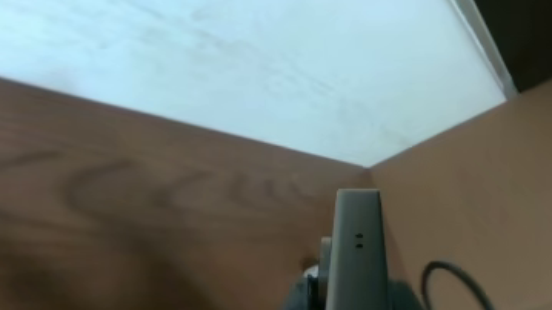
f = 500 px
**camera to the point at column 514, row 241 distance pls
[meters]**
0.964 m

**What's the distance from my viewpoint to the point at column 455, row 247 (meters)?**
1.030 m

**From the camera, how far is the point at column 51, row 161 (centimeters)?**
48.3 cm

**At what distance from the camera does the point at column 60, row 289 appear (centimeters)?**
43.8 cm

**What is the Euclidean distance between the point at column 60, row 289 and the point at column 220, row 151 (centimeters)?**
30.8 cm

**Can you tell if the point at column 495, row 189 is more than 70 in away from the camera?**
no

